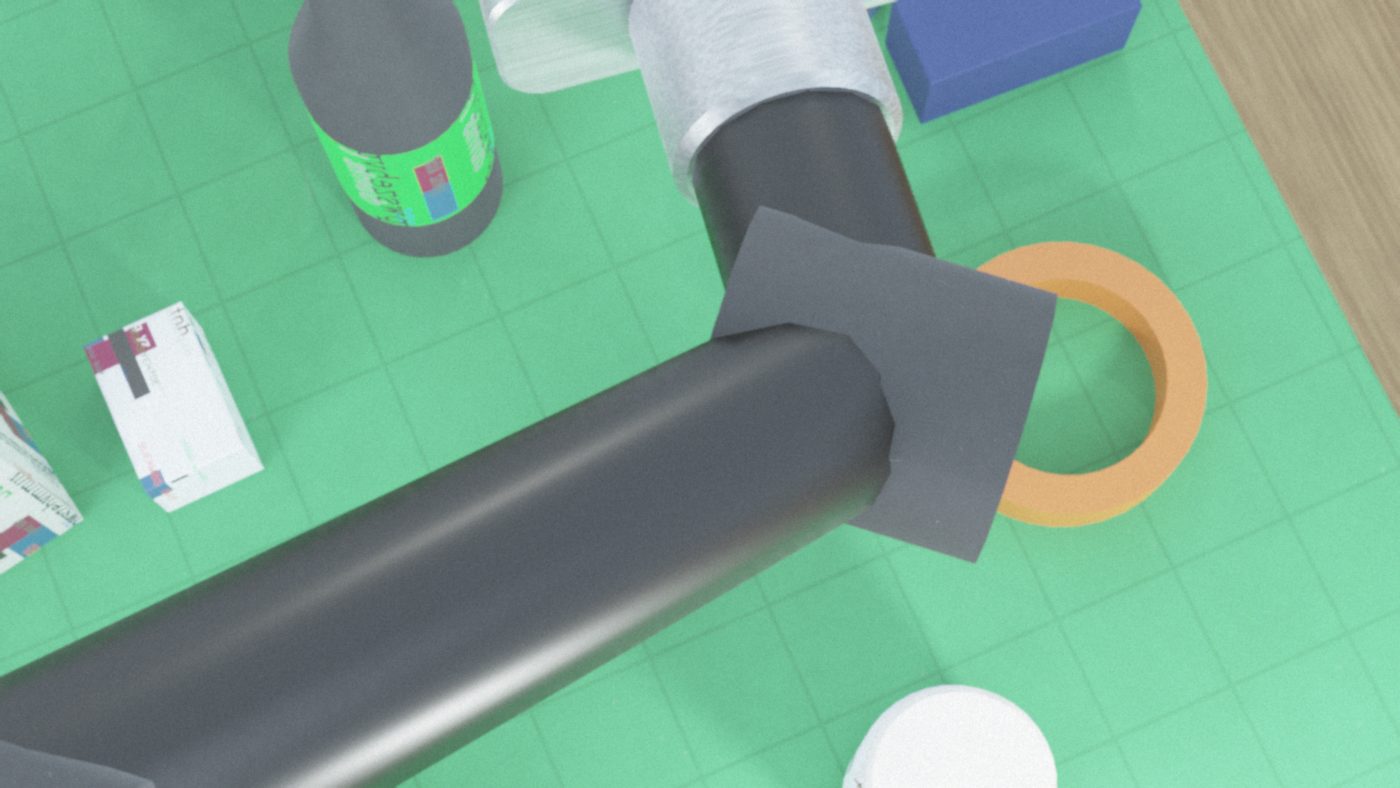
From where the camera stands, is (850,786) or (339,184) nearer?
(850,786)

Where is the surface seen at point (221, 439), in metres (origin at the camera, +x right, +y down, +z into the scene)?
(-0.175, 0.017, 0.845)

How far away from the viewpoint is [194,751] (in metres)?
0.399

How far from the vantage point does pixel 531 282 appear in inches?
35.37

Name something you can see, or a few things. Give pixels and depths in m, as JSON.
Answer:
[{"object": "block", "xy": [996, 45], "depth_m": 0.875}]

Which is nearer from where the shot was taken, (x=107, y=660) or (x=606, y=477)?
(x=107, y=660)

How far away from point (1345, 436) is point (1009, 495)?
137 millimetres

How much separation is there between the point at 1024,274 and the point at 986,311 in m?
0.344

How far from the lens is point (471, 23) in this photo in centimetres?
92.5

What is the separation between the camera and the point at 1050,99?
3.004 feet

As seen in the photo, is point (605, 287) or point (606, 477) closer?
point (606, 477)

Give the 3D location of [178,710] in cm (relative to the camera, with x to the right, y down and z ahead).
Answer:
(-9.0, 5.5, 40.0)

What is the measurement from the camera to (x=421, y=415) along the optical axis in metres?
0.886

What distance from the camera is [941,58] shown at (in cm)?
87.4

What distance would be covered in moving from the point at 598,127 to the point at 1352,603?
0.342 metres

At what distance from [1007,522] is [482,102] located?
0.824 feet

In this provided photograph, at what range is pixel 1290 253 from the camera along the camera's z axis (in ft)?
2.951

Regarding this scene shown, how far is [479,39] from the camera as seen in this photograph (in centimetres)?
92.3
